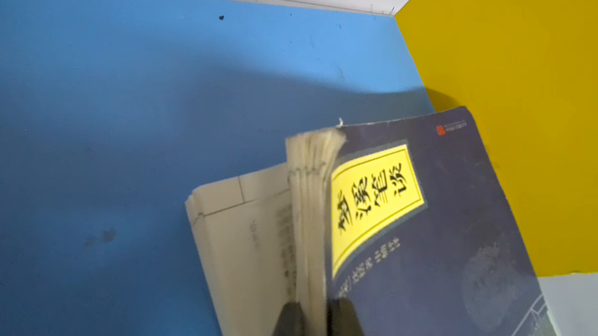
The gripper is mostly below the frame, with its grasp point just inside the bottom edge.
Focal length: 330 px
Question: How long is a straight line from the fingertips to the pale-yellow label? Answer in centimeters. Digits only.
Answer: 5.7

